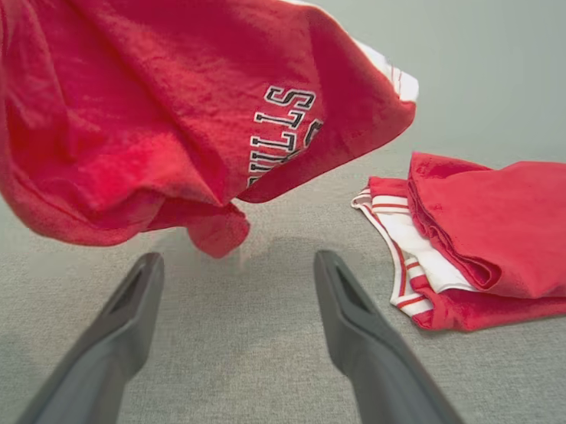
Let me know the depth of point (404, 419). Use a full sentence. In this image, the depth of point (404, 419) is roughly 6.6 centimetres.
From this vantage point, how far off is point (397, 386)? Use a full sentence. From the look of it, point (397, 386) is 7.1 centimetres from the camera.
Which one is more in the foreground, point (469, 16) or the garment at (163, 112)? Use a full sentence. Comparing point (469, 16) and the garment at (163, 112), the smaller distance from the camera belongs to the garment at (163, 112).
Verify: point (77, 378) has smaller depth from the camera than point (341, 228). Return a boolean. True
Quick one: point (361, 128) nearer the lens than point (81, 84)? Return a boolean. False
